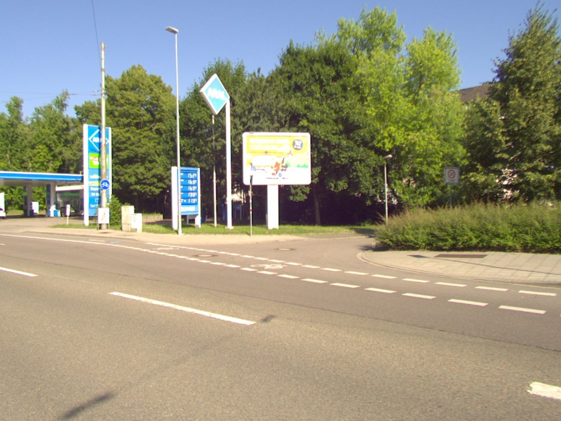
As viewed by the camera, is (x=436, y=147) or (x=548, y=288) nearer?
(x=548, y=288)

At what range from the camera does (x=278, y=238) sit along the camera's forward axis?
2183cm

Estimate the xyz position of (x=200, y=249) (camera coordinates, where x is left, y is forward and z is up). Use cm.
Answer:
(323, 1732, -152)

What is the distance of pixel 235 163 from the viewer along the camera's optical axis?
25.1 meters

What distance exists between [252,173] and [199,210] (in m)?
3.76

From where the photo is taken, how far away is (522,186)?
1777 cm

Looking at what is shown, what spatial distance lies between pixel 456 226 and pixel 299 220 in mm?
25786

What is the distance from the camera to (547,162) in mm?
17378

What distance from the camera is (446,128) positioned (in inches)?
1219

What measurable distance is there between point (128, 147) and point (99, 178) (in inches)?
489

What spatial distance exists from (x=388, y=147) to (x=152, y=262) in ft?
63.0

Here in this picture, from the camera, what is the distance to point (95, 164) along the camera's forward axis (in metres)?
28.8

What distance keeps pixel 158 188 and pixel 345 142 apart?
23.6 metres

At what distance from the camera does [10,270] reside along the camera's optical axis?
9870 millimetres

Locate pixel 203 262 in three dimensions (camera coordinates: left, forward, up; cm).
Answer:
(225, 1239, -146)

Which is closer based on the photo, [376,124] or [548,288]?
[548,288]

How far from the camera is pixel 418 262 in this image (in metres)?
12.2

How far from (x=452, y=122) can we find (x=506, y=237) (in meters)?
19.3

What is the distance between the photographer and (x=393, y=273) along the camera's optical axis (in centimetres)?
1069

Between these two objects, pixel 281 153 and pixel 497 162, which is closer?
pixel 497 162

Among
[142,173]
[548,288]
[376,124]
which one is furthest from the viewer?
[142,173]

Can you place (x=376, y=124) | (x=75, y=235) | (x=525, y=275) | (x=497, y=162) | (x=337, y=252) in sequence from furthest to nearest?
(x=376, y=124), (x=75, y=235), (x=497, y=162), (x=337, y=252), (x=525, y=275)

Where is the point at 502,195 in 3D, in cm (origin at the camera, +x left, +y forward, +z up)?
(-840, 1755, 59)
